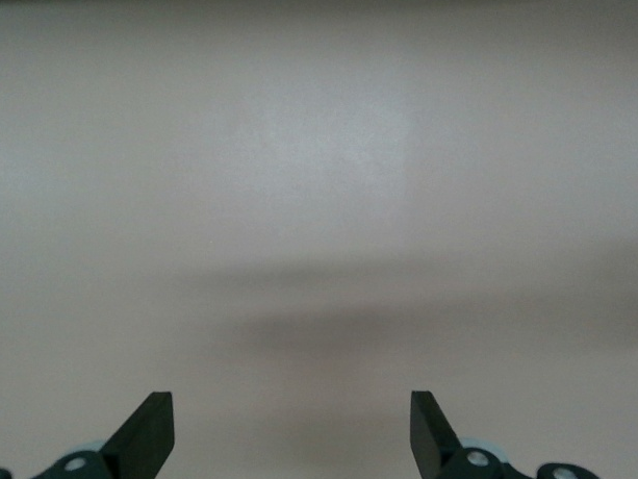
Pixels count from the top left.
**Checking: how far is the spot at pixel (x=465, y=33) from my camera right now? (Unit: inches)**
18.8 inches

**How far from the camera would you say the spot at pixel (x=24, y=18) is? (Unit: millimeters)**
479 millimeters

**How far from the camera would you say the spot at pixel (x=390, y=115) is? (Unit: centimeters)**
49.0 centimeters

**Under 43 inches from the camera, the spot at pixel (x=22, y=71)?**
yep

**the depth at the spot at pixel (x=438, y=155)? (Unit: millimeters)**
495 millimeters

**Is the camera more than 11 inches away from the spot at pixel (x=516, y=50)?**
yep

